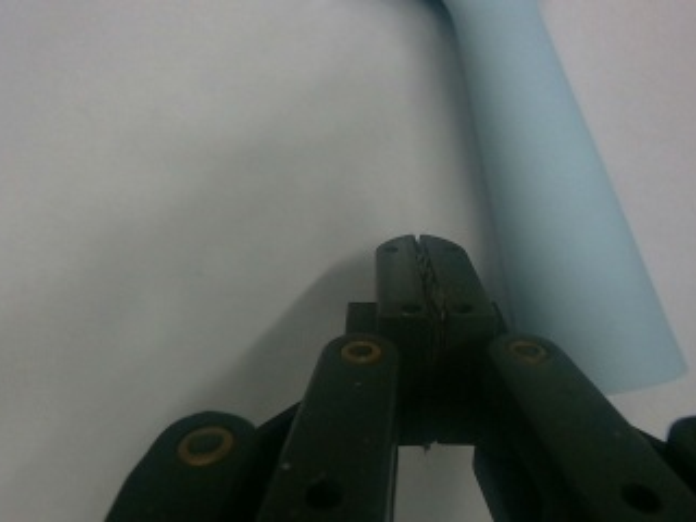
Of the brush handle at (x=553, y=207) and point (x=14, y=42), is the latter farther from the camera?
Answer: Yes.
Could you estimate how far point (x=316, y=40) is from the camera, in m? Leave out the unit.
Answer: 0.135
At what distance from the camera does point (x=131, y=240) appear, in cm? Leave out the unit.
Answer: 12.7
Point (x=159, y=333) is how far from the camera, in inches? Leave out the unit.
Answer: 4.8
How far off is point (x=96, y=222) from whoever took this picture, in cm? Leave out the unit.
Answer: 12.8
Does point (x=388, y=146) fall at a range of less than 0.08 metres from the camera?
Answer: No.
